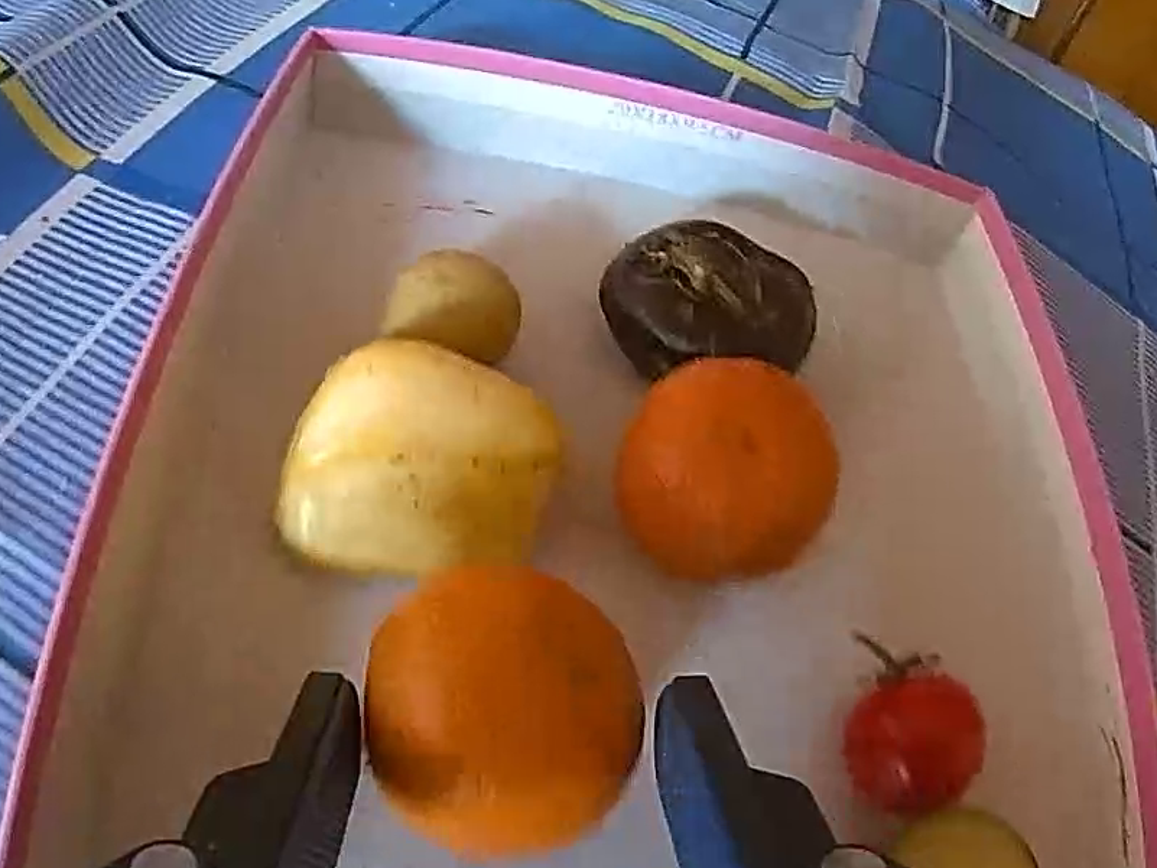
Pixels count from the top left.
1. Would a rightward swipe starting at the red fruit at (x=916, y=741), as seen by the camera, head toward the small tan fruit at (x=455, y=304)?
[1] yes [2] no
2
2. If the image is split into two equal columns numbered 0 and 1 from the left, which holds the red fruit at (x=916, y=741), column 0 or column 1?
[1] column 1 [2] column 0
1
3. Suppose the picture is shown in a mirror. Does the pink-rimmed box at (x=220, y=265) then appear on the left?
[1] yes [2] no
2
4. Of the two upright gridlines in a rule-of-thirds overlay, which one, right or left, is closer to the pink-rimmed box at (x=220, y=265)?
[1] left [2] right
1
